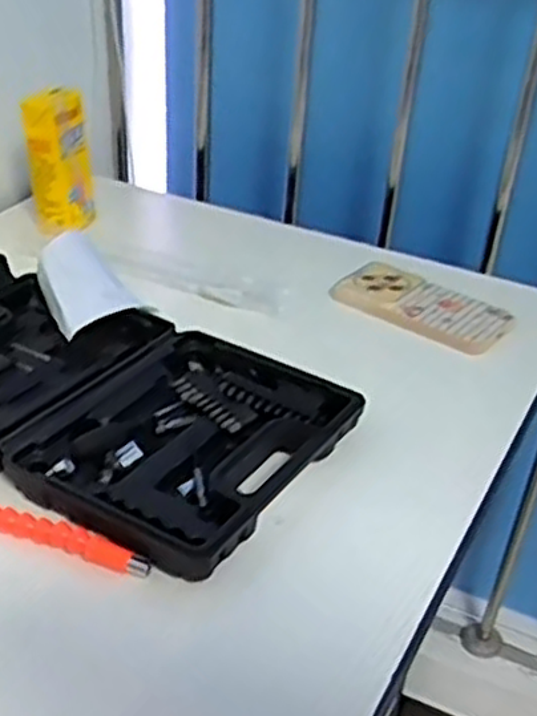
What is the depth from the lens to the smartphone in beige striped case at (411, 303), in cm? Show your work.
Edges: (345, 276), (501, 339)
Actual size parallel to the image plane ≈ 15.3 cm
Size in pixels = √((501 - 345)² + (339 - 276)²) = 168 px
Focal length ≈ 860 px
Distance = focal length · actual size / size in pixels = 860 · 15.3 / 168 = 78.3 cm
